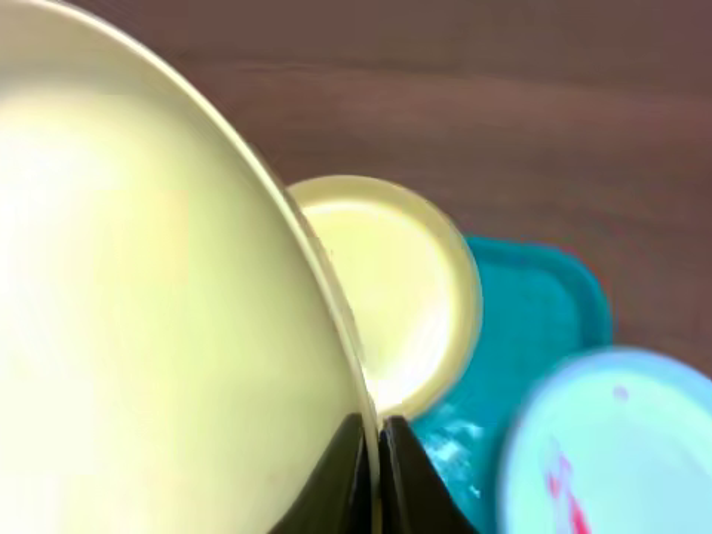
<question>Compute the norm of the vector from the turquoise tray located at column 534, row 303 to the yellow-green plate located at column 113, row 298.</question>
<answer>I get 292 mm.</answer>
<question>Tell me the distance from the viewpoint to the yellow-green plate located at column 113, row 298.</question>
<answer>The camera is 134 mm from the yellow-green plate located at column 113, row 298.</answer>
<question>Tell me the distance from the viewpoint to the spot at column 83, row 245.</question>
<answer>136 mm from the camera.</answer>
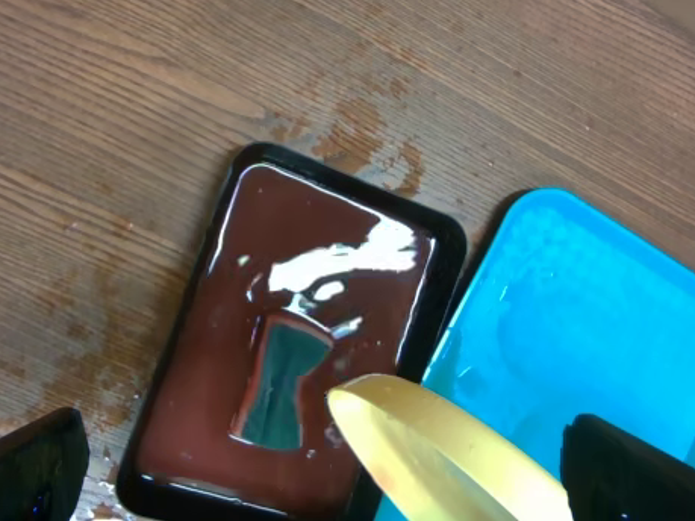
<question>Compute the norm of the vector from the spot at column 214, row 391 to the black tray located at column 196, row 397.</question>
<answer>I get 14 mm.</answer>
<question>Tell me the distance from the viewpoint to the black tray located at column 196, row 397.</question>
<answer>The camera is 365 mm from the black tray located at column 196, row 397.</answer>
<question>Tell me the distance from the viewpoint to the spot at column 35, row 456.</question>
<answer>77 mm from the camera.</answer>
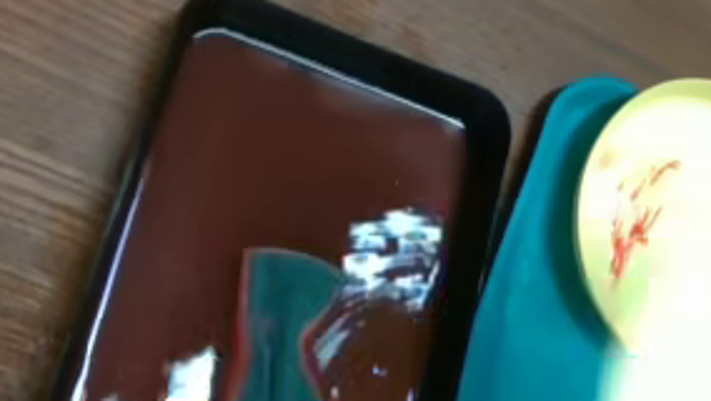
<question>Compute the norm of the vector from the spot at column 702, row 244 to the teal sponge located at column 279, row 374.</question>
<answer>I get 285 mm.</answer>
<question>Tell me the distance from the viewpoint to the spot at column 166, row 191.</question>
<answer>The camera is 416 mm from the spot at column 166, row 191.</answer>
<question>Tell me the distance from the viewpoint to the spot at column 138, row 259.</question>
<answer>407 mm from the camera.</answer>
